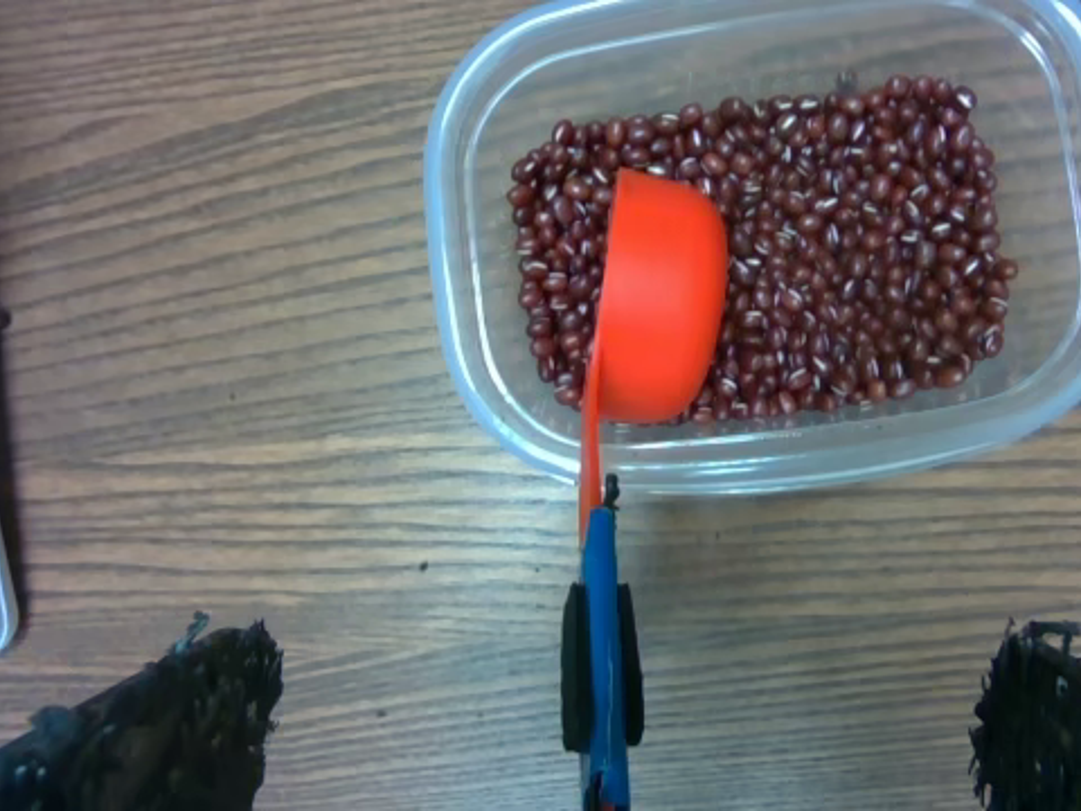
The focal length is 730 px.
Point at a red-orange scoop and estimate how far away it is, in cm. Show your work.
Position in the image: (667, 257)
Edges: (592, 353), (706, 370)
Size in pixels = √((706 - 592)² + (370 - 353)²) = 115 px
Physical size ≈ 2.7 cm
Depth = focal length × physical size / size in pixels = 730 × 2.7 / 115 = 17.1 cm
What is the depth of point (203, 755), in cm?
8.0
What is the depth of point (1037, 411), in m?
0.161
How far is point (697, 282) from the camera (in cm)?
16.4
